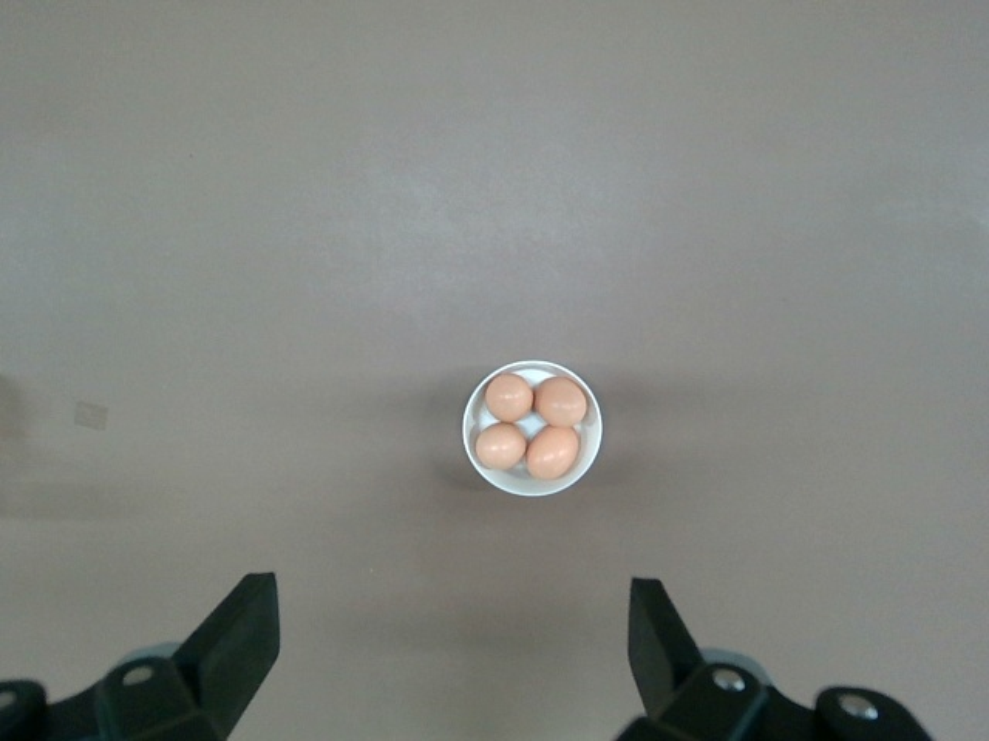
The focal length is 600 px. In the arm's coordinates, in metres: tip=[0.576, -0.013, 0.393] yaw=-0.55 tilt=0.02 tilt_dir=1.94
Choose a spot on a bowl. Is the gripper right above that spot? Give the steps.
Bowl: pixel (478, 457)
Where the gripper would land: (487, 400)
Error right in the image ≈ -0.009 m
Error up in the image ≈ -0.052 m
Image right, in the arm's axes = (cos(yaw), sin(yaw)) = (cos(-0.55), sin(-0.55)) = (0.853, -0.523)
Image up, in the arm's axes = (-sin(yaw), cos(yaw)) = (0.523, 0.853)
Move = error right * image right + error up * image up = -0.009 * (0.853, -0.523) + (-0.052) * (0.523, 0.853) = (-0.035, -0.040) m
New position = tip + move = (0.576, -0.013) + (-0.035, -0.040) = (0.541, -0.053) m
Length of the move = sqrt((-0.035)^2 + (-0.040)^2) = 0.053 m
Lined up (within 0.02 m)? 0.053 >= 0.02, so no
